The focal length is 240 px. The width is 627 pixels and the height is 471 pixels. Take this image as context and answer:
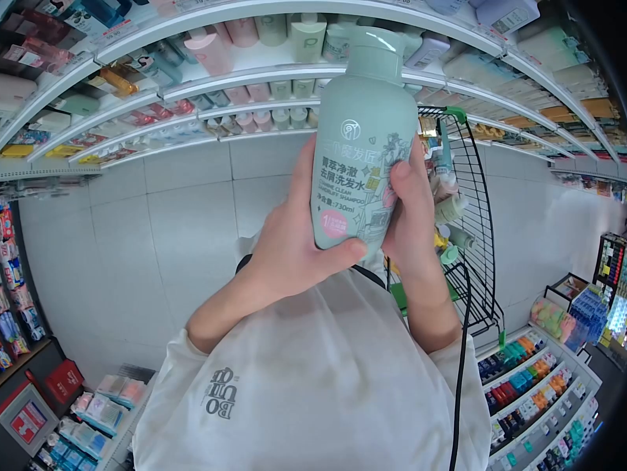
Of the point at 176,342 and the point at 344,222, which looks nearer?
the point at 344,222

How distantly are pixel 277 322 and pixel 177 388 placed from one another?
0.497 feet

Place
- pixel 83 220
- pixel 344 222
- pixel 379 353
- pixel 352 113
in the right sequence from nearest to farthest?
pixel 352 113, pixel 344 222, pixel 379 353, pixel 83 220

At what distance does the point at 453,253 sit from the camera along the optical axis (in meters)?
0.78

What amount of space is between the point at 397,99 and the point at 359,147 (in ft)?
0.16

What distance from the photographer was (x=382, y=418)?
15.7 cm

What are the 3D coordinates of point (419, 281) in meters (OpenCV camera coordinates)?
(0.118, 0.049, 0.243)

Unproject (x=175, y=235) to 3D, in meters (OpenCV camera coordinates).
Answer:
(-0.885, -0.002, 1.374)

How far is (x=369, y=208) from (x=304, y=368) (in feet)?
0.52

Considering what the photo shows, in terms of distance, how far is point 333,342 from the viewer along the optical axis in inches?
9.31

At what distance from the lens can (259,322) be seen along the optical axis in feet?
0.86

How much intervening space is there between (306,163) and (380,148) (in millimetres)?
70

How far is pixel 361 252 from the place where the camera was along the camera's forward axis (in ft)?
0.63

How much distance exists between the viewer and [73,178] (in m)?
0.90

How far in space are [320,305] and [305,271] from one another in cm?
9.0

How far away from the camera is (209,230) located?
1.39 metres

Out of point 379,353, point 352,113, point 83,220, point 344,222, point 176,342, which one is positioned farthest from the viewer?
point 83,220

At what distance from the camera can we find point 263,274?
0.23 metres

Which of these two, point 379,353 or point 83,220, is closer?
point 379,353

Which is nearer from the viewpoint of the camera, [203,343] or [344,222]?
[344,222]

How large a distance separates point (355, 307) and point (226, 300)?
0.522ft

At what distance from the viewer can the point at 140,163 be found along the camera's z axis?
4.138ft

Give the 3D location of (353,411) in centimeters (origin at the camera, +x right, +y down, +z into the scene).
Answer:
(4.0, 14.9, 16.4)
